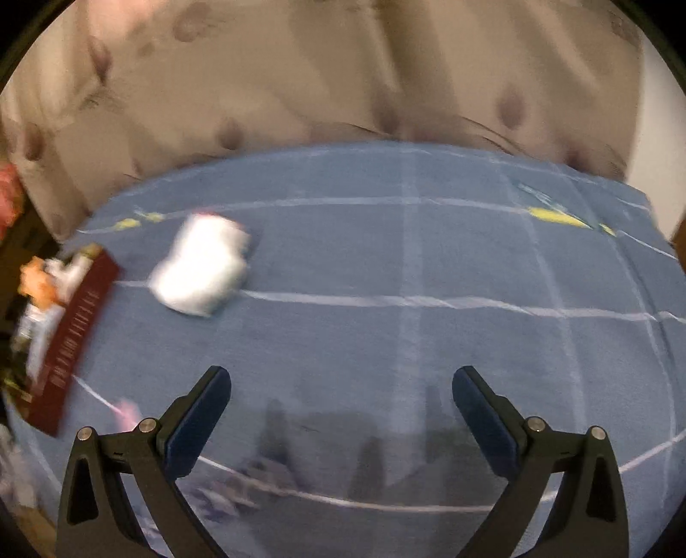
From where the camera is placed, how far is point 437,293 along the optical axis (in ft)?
0.57

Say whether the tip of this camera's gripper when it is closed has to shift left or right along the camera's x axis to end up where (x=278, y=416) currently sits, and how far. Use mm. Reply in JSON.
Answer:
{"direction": "left", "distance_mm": 37}

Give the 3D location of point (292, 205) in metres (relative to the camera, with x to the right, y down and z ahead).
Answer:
(-0.053, -0.092, 0.268)

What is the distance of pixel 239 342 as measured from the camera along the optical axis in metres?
0.17

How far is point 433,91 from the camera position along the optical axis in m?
0.27

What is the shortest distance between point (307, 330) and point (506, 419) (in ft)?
0.43

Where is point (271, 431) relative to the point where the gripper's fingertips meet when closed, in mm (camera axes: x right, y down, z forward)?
(-41, 42, 1)

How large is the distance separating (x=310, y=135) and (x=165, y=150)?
0.31m

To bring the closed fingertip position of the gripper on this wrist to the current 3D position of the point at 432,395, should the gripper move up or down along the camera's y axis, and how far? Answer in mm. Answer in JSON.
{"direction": "down", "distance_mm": 21}

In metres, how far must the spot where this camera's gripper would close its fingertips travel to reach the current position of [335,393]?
0.02

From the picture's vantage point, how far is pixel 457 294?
0.17m

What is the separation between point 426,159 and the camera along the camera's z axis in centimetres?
29.9

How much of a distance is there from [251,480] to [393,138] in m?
0.42

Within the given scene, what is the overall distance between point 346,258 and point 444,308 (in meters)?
0.09

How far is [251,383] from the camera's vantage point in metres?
0.15

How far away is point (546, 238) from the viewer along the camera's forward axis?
195 millimetres

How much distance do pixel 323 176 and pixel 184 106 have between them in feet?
1.02

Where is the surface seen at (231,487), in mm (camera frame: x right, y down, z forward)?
(-62, 110, 109)

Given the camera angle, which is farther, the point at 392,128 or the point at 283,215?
the point at 392,128

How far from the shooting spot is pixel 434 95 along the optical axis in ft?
0.90

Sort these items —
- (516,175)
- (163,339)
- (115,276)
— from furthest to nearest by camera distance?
(516,175), (115,276), (163,339)

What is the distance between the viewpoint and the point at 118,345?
17.7 centimetres

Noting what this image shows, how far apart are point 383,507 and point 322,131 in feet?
1.45

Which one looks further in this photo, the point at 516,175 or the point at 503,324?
the point at 516,175

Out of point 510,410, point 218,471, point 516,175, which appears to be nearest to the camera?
point 510,410

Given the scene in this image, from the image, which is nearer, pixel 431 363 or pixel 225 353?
pixel 431 363

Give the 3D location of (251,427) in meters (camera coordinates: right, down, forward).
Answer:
(-0.053, 0.078, 0.133)
